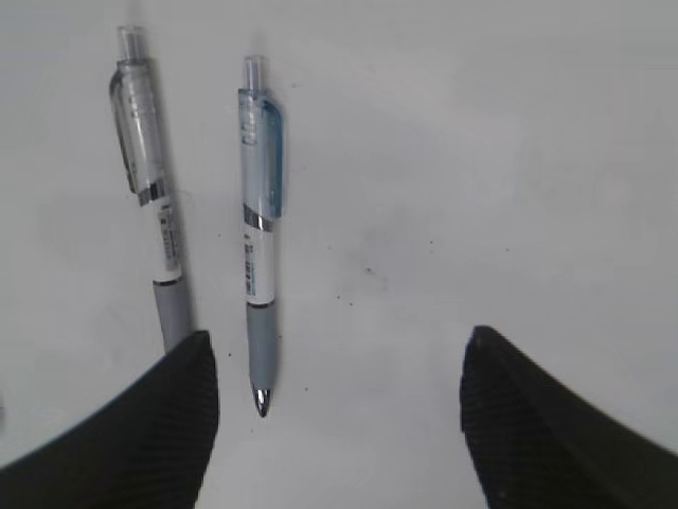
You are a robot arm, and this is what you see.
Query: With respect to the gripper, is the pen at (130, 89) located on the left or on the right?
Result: left
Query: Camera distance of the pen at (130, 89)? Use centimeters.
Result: ~18.8cm
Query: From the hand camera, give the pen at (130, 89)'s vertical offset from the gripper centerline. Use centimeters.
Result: up 4.3cm
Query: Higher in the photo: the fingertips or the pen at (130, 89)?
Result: the pen at (130, 89)
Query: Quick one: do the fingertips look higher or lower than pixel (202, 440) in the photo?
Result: higher
